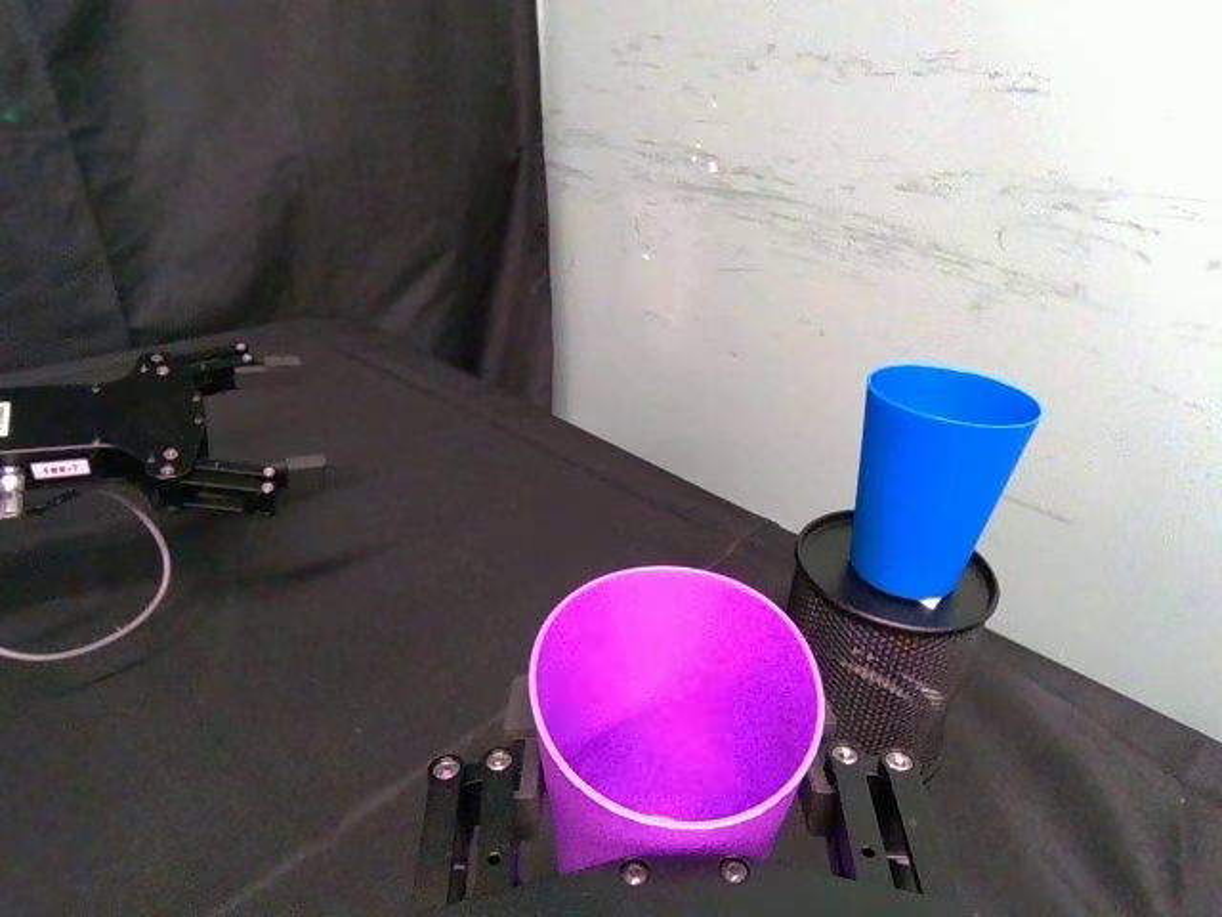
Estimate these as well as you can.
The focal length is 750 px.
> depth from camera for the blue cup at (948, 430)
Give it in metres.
0.262 metres
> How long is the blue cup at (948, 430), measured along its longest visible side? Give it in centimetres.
9.4 centimetres
